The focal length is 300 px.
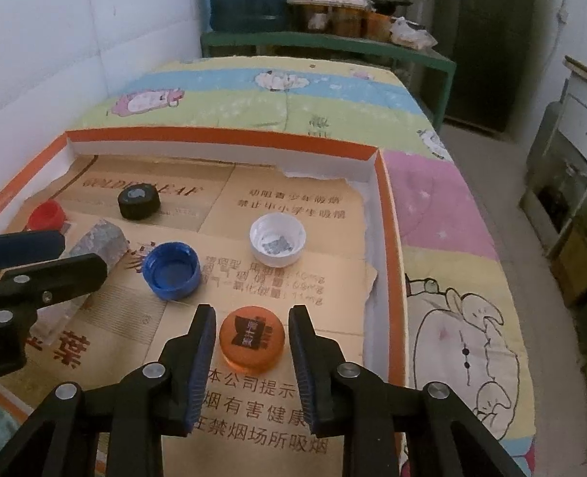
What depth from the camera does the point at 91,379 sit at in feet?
0.36

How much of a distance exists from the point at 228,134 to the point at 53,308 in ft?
0.57

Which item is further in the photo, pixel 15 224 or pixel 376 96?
pixel 376 96

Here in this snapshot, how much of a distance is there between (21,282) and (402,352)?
0.488 feet

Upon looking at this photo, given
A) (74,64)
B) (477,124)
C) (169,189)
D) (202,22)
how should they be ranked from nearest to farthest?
1. (169,189)
2. (74,64)
3. (202,22)
4. (477,124)

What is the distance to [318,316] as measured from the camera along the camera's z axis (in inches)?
5.75

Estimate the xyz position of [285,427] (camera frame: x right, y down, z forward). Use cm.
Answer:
(-0.1, 8.1, 10.9)

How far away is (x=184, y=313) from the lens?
140 millimetres

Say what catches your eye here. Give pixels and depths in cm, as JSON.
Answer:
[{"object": "bed quilt", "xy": [453, 214], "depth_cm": 21.7}, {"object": "orange cap", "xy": [253, 338], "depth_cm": 12.3}]

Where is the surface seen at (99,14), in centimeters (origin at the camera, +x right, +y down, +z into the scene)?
(-30.8, -38.1, 31.1)

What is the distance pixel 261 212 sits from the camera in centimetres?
19.5

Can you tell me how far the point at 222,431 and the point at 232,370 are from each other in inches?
1.15

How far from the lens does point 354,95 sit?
38.6 cm

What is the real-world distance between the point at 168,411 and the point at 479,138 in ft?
7.00

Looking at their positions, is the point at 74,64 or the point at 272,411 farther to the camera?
the point at 74,64

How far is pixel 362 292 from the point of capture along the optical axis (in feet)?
0.52

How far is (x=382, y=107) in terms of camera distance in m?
0.36

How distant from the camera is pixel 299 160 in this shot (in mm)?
224
